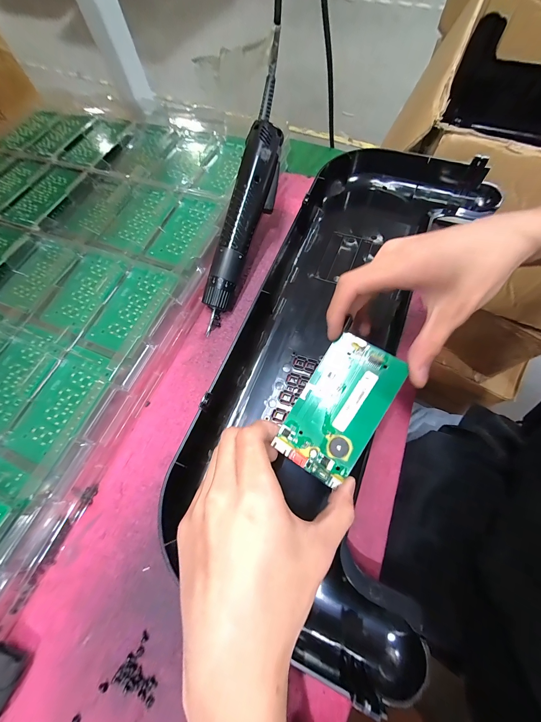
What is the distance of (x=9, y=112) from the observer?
2.150 feet

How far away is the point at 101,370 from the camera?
0.891 ft

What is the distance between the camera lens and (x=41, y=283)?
32.2cm

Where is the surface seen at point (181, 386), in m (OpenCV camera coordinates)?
(-0.092, 0.026, 0.287)

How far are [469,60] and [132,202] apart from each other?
0.84m

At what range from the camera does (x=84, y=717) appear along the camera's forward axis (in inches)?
7.64

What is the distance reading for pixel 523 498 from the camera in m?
0.29

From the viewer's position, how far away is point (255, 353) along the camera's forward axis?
293mm

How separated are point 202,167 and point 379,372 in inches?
14.49

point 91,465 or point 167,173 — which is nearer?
point 91,465

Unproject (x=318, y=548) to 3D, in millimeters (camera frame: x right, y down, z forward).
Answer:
(28, 108, 160)

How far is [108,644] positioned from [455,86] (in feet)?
3.73

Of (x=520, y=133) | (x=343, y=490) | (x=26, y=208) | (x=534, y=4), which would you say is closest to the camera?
(x=343, y=490)

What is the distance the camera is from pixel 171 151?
1.319 feet

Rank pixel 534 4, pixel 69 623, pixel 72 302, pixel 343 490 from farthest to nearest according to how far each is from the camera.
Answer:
pixel 534 4, pixel 72 302, pixel 69 623, pixel 343 490

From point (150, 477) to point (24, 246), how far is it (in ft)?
1.07

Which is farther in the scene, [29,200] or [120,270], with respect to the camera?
[29,200]

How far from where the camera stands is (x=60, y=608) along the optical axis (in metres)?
0.22

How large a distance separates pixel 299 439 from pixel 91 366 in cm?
21.5

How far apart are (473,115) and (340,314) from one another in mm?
921

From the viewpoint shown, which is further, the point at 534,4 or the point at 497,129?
the point at 497,129

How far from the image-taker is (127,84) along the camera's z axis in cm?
44.9

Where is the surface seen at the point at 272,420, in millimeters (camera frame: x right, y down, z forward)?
(2, 56, 262)
